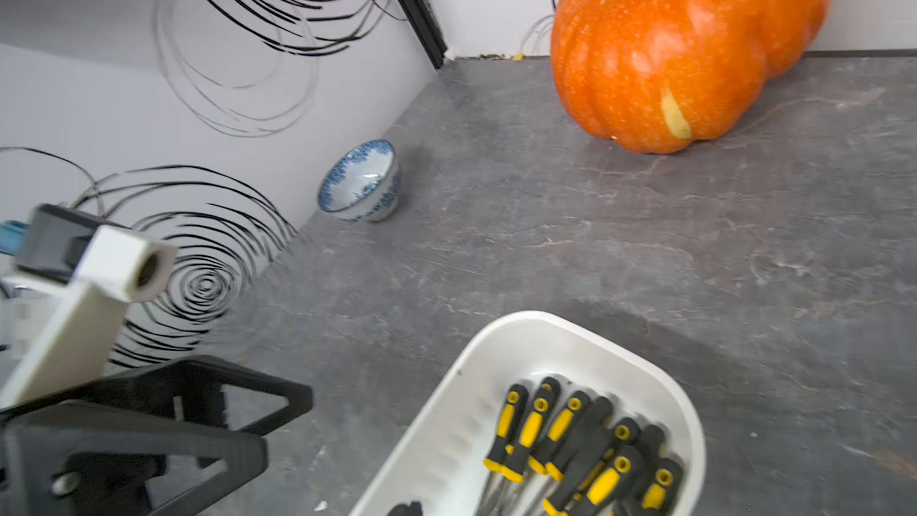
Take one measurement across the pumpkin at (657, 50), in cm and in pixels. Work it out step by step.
Real span ≈ 19.9 cm
Opposite edges: (552, 50), (803, 50)
Span in the image = 803 - 552 = 251 px
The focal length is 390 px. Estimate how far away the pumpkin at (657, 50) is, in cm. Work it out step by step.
Distance from the camera = focal length × real span / span in the image = 390 × 19.9 / 251 = 30.9 cm
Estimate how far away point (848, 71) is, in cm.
35.3
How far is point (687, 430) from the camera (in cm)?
20.4
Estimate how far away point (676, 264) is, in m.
0.325
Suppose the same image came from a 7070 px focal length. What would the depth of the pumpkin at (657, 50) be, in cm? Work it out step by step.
Distance from the camera = focal length × real span / span in the image = 7070 × 19.9 / 251 = 560.5 cm
